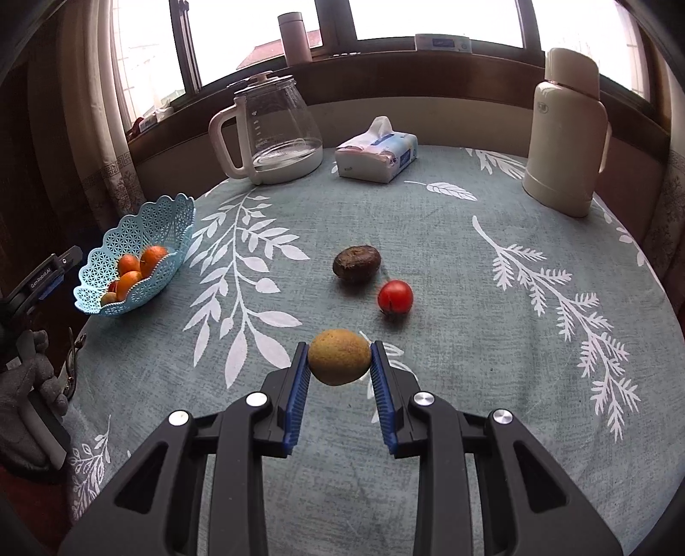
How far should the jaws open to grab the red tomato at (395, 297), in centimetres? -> Looks like 2.7 cm.
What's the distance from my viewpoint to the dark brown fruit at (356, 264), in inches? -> Around 8.5 in.
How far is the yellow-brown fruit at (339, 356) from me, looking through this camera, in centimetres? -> 10.6 cm, roughly.
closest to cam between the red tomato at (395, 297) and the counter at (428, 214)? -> Going with the red tomato.
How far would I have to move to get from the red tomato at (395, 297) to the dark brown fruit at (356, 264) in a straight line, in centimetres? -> It comes to 4.6 cm.
